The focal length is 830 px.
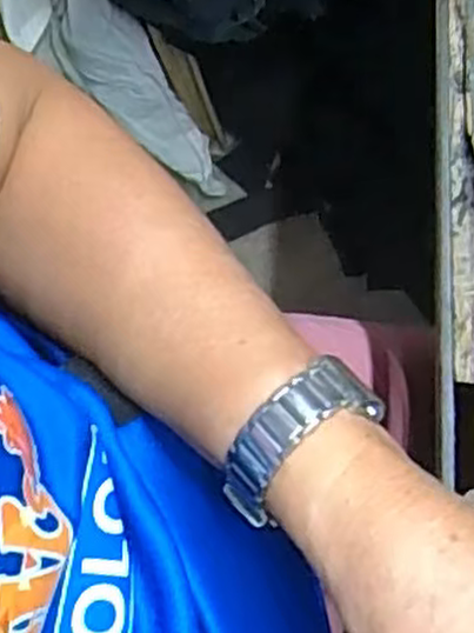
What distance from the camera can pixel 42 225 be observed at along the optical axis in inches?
11.72

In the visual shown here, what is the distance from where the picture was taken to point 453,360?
373 millimetres

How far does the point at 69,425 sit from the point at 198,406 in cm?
4.1

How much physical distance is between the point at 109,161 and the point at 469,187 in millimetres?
182

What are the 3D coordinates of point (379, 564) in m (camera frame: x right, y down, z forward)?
(0.038, 0.064, 0.227)

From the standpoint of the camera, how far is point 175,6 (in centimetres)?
82.5

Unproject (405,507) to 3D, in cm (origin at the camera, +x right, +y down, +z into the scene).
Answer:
(4.7, 5.1, 23.5)

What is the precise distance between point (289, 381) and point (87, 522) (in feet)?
0.23

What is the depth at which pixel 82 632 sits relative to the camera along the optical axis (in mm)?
238

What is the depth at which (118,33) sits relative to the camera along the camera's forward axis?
1.00 metres

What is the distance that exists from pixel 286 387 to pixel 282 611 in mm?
98

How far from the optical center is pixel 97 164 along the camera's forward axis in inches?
11.82

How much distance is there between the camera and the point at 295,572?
0.33 m

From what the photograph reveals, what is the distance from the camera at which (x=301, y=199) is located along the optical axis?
3.840ft

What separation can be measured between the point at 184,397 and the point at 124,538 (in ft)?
0.15

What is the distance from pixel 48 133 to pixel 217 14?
0.56m

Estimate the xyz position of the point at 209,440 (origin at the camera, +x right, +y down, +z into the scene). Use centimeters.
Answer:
(-0.7, 3.7, 27.0)

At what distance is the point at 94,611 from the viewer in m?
0.24
